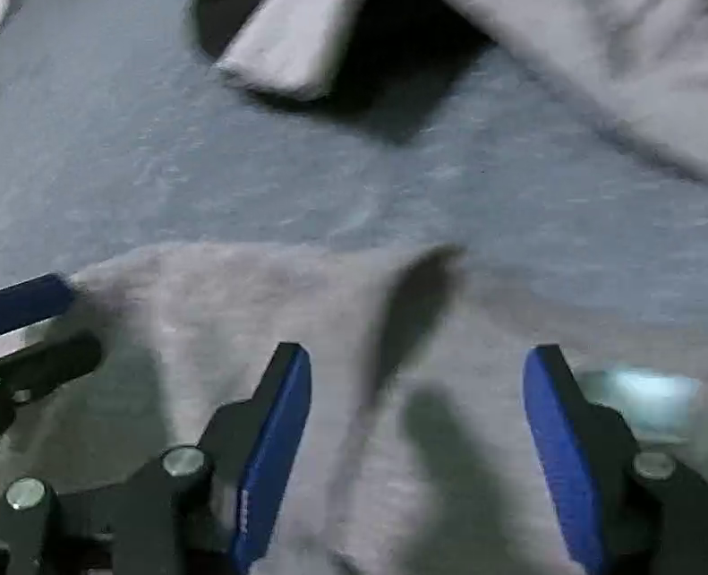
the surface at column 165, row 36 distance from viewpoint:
36 cm
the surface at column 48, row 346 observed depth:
19 cm
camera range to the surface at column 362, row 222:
20 cm
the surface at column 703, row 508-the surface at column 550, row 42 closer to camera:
the surface at column 703, row 508
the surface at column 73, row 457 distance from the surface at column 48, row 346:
6 cm
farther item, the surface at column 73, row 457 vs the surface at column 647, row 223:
the surface at column 73, row 457
